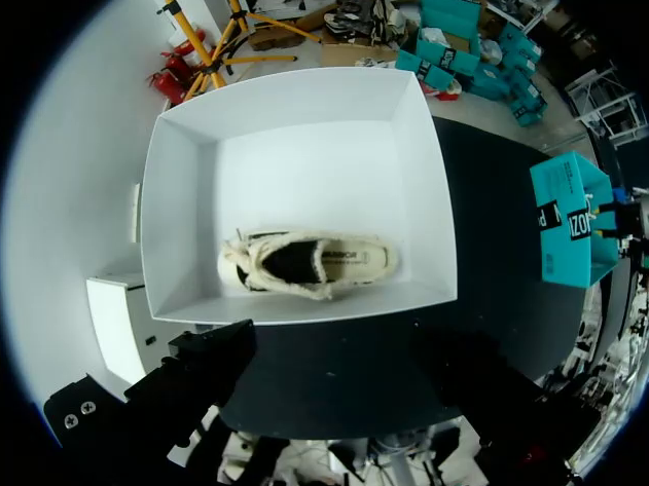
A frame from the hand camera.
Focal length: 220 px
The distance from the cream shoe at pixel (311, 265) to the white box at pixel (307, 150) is 19.8 cm.
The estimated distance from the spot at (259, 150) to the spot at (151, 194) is 19.9 cm.
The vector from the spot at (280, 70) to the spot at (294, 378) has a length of 167.0 cm.
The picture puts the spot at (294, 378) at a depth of 34.0 cm.
